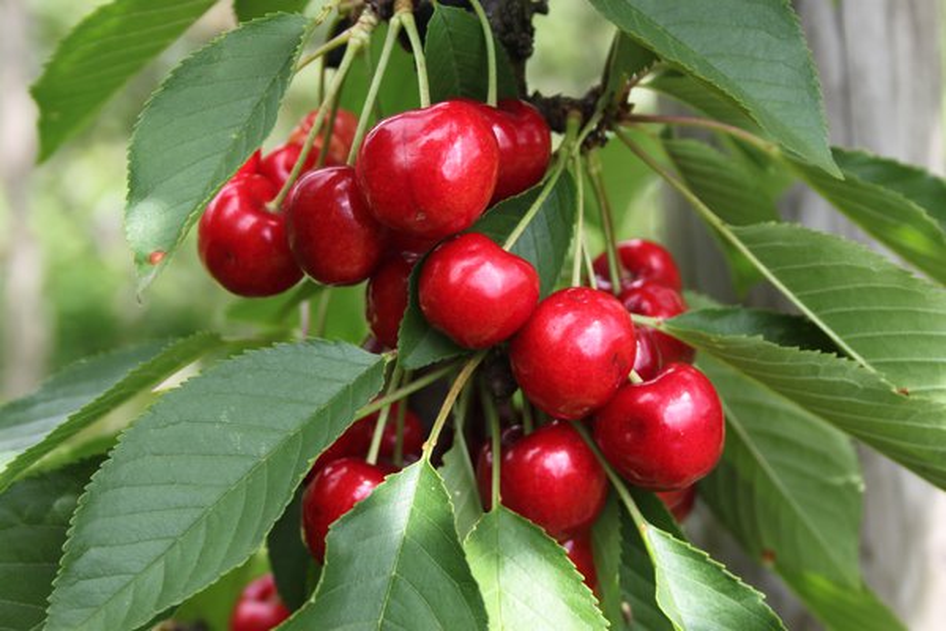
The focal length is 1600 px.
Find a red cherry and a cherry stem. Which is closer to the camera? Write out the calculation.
Red cherry: pixel (429, 169), depth: about 26.3 cm
Cherry stem: pixel (330, 95), depth: about 29.2 cm
Depths: 26.3 < 29.2
Answer: red cherry
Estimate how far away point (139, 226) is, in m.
0.26
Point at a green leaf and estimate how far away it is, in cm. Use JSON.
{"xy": [204, 131], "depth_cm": 26.7}
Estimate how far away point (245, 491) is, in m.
0.25
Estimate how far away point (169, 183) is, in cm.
26.2
